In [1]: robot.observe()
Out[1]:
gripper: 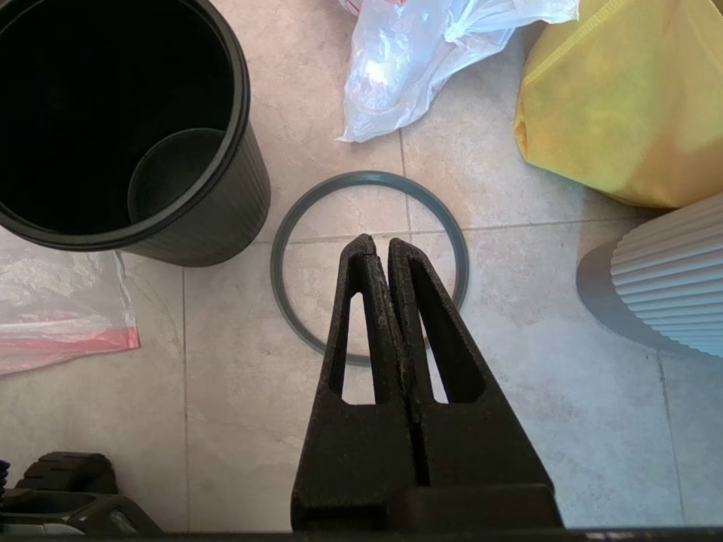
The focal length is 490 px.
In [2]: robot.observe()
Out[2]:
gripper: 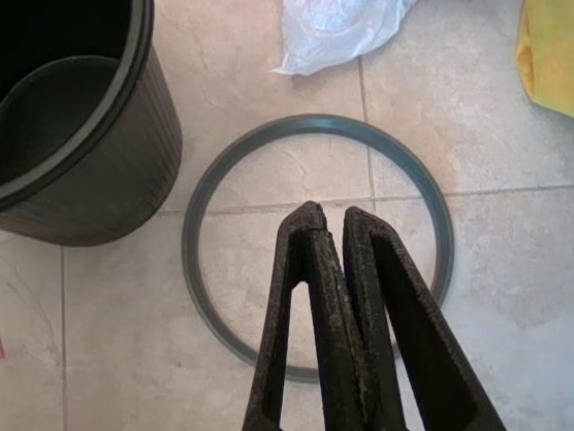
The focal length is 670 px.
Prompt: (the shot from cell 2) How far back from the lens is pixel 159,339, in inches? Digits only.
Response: 25

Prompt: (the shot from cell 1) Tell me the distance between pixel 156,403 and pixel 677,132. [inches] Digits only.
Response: 26

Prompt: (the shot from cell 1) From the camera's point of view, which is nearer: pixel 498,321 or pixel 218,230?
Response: pixel 218,230

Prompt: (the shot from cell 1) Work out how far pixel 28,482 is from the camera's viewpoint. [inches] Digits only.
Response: 19

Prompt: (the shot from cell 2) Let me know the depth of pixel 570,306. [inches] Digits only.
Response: 24

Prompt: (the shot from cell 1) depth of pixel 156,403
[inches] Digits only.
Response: 24

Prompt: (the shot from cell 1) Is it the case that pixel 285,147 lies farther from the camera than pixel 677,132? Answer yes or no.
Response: yes

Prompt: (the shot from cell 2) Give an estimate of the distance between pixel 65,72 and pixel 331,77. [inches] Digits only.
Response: 11

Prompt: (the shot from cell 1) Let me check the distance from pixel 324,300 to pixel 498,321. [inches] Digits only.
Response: 9

